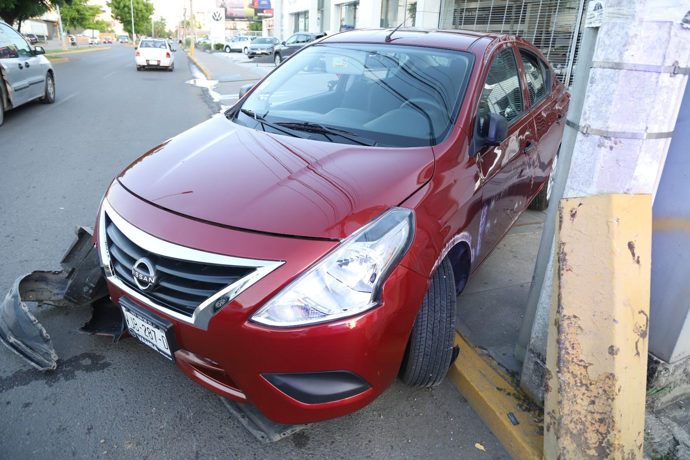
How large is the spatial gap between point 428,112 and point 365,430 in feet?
5.57

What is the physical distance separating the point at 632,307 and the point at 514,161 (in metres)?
1.46

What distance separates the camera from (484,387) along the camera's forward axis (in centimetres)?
236

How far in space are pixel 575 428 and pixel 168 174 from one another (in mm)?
2112

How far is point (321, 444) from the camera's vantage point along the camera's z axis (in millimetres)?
2117

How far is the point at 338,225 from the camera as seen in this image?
182 cm

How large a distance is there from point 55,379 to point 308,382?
4.89 ft

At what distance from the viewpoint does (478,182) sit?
2490mm

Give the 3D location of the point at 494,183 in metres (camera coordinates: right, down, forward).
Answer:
(0.87, -0.27, 2.74)

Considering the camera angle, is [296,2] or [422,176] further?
[296,2]

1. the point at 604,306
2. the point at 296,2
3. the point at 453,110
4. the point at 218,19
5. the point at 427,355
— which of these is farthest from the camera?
the point at 218,19

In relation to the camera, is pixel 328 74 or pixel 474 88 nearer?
pixel 474 88

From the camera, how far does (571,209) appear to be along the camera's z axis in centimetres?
190

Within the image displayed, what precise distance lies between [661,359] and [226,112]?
291 cm

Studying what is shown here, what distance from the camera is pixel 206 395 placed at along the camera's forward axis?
235cm

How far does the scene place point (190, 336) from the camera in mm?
1845

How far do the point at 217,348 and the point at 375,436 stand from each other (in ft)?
2.90

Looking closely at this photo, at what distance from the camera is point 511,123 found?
3039mm

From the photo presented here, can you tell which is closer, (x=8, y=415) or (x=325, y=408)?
(x=325, y=408)

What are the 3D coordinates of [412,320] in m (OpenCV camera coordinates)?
(0.28, 0.37, 1.92)

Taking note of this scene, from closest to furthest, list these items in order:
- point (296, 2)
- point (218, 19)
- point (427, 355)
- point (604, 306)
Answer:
point (604, 306), point (427, 355), point (296, 2), point (218, 19)

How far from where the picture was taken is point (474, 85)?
2.68 meters

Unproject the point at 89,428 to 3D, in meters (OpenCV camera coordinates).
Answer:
(-1.15, 0.89, 2.12)
